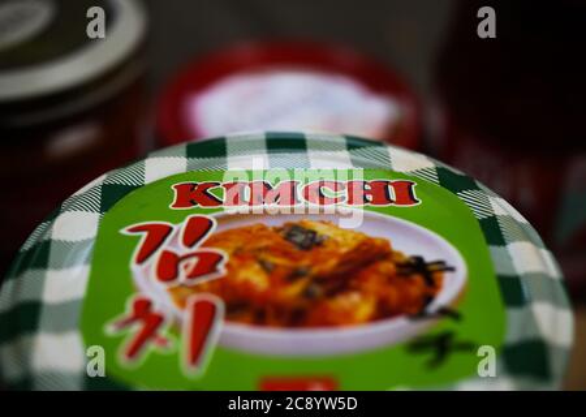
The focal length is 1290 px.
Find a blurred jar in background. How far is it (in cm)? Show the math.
Location: (288, 94)
Opposite edges: (163, 94), (416, 99)
Span in pixels = √((416 − 163)² + (99 − 94)²) = 253 px
Physical span ≈ 7.1 cm
Depth = focal length × physical span ÷ span in pixels = 1290 × 7.1 ÷ 253 = 36.2 cm
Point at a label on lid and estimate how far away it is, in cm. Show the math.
Location: (292, 283)
Opposite edges: (89, 283), (495, 283)
Span in pixels = 495 − 89 = 406 px
Physical span ≈ 6.4 cm
Depth = focal length × physical span ÷ span in pixels = 1290 × 6.4 ÷ 406 = 20.3 cm
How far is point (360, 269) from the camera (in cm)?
20.5
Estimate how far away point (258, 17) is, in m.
0.452
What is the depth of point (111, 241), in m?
0.213
